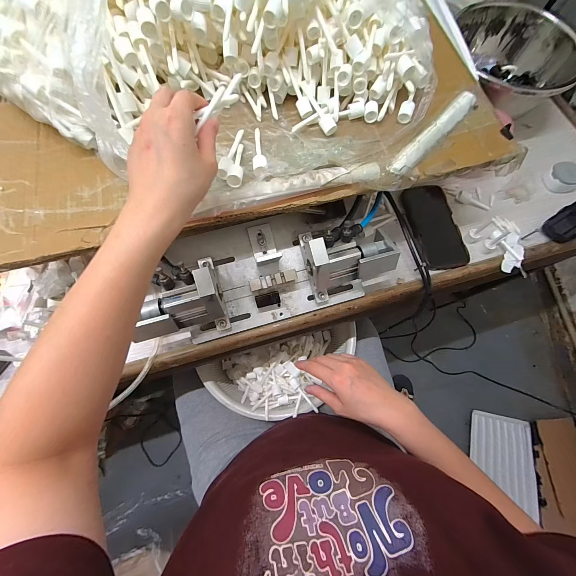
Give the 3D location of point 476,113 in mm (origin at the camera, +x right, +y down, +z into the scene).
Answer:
(269, -250, 380)

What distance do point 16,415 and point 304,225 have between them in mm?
373

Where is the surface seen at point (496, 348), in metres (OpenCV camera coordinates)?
(0.919, 0.267, 1.174)

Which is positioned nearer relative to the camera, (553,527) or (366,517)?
(366,517)

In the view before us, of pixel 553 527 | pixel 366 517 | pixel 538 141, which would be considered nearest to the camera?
pixel 366 517

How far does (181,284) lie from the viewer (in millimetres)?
349

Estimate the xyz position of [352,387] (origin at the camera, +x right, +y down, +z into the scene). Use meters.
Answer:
(0.082, 0.128, 0.340)

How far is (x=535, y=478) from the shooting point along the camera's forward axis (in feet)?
3.314

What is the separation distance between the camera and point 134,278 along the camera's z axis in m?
0.211

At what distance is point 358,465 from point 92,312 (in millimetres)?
268

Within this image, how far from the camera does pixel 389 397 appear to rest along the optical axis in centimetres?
33.3

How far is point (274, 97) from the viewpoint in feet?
1.270

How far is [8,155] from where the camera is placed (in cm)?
35.3

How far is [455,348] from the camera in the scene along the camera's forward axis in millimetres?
1160

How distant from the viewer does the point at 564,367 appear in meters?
1.150

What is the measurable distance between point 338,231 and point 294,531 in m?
0.321

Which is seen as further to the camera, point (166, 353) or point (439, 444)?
point (166, 353)

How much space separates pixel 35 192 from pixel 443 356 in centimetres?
134.5

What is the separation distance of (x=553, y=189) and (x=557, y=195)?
14 millimetres

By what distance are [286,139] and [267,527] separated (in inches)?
16.68

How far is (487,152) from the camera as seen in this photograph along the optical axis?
36.1 centimetres

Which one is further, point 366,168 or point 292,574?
point 366,168

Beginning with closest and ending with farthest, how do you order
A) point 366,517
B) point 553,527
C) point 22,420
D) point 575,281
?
point 22,420
point 366,517
point 553,527
point 575,281
